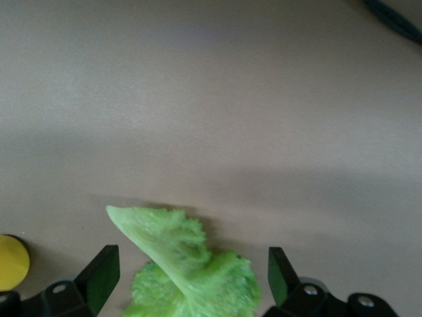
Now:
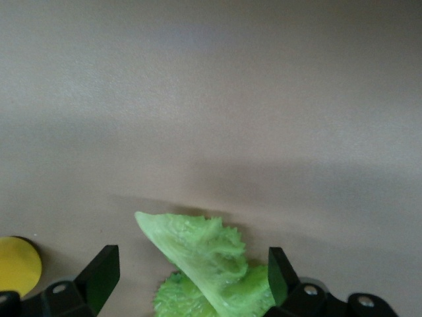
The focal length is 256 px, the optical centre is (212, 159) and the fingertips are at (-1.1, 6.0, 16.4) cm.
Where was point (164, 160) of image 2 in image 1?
[136, 162]
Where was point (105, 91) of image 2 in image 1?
[83, 104]
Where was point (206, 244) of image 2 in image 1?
[170, 233]
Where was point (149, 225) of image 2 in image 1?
[118, 217]
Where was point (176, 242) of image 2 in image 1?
[142, 231]
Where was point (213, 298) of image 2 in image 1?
[180, 281]
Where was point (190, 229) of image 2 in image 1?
[154, 220]
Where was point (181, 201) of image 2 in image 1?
[153, 198]
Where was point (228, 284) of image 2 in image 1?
[193, 269]
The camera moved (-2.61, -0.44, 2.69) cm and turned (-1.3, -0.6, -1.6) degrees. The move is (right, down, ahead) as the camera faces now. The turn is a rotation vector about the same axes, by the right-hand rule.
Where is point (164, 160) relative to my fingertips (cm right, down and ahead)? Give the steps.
In image 1: (136, 162)
Lens distortion: small
Without the rotation = (136, 162) rotated by (1.3, 0.6, 1.6) degrees = (139, 154)
Shift in x = 139 - 164 = -25 px
Pixels from centre = 139 - 212 = -73 px
Depth = (focal length * move right - pixels from centre * move ahead) / shift = (256 * (-2.61) - (-73) * 2.69) / (-25) = (-668.16 - (-196.37)) / (-25) = -471.79 / (-25) = 18.9 cm
Right of the camera = (x - centre x) * depth / focal length = (164 - 212) * 18.9 / 256 = -3.5 cm
Down from the camera = (y - centre y) * depth / focal length = (160 - 159) * 18.9 / 256 = 0.1 cm
Offset = (right, down, depth) - fingertips = (-3.5, 0.1, 18.9) - (-1.1, 6.0, 16.4) = (-2.4, -5.9, 2.5) cm
Between the fingers? no
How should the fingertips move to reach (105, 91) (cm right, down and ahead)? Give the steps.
In image 1: (83, 104)
Lens distortion: small
Without the rotation = (83, 104) rotated by (1.3, 0.6, 1.6) degrees = (87, 95)
Shift in x = 87 - 105 = -18 px
Pixels from centre = 87 - 212 = -125 px
Depth = (focal length * move right - pixels from centre * move ahead) / shift = (256 * (-2.61) - (-125) * 2.69) / (-18) = (-668.16 - (-336.25)) / (-18) = -331.91 / (-18) = 18.4 cm
Right of the camera = (x - centre x) * depth / focal length = (105 - 212) * 18.4 / 256 = -7.7 cm
Down from the camera = (y - centre y) * depth / focal length = (91 - 159) * 18.4 / 256 = -4.9 cm
Offset = (right, down, depth) - fingertips = (-7.7, -4.9, 18.4) - (-1.1, 6.0, 16.4) = (-6.6, -10.9, 2.0) cm
Between the fingers? no
